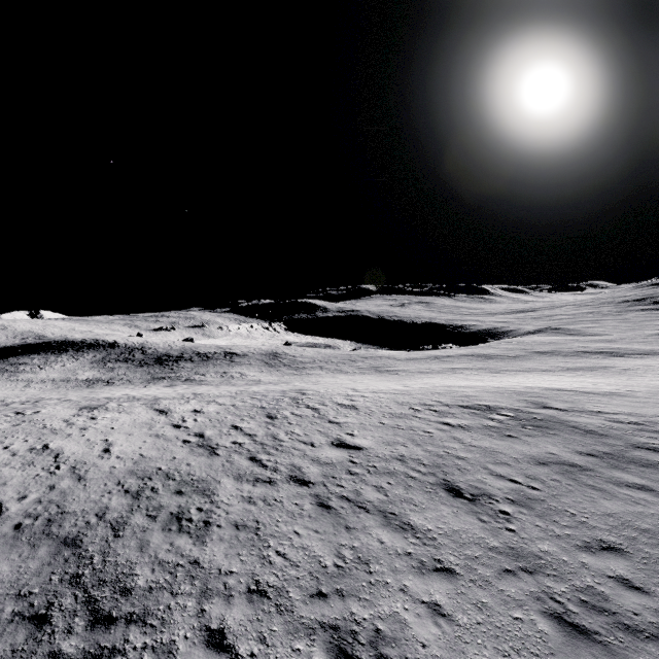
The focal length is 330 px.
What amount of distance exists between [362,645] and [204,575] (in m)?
3.71

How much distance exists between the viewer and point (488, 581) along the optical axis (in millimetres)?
7004

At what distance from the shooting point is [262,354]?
66.1 meters

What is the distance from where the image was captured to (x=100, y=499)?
1009 centimetres

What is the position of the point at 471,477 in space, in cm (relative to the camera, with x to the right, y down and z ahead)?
(473, 493, 1100)

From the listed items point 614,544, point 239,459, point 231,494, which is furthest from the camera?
point 239,459

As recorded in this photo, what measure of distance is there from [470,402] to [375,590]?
15187mm

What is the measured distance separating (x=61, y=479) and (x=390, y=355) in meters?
55.4

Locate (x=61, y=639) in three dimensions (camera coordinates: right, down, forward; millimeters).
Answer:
(-4891, 5660, 6008)

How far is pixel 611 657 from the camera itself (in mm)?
5477

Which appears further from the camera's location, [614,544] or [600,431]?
[600,431]

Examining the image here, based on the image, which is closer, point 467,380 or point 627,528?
point 627,528

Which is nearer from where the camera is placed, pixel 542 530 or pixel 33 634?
pixel 33 634

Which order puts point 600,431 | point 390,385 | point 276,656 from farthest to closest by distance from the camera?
point 390,385 → point 600,431 → point 276,656

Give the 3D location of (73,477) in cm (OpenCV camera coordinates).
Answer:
(-879, 508, 1132)

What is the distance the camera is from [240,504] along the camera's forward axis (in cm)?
981

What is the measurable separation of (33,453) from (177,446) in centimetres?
559

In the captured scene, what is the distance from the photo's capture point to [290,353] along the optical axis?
6781 cm

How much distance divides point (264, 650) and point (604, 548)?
26.0ft

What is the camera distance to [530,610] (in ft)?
20.8

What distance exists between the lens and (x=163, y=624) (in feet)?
20.5

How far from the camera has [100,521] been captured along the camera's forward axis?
30.0 feet

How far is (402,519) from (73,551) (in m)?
8.32
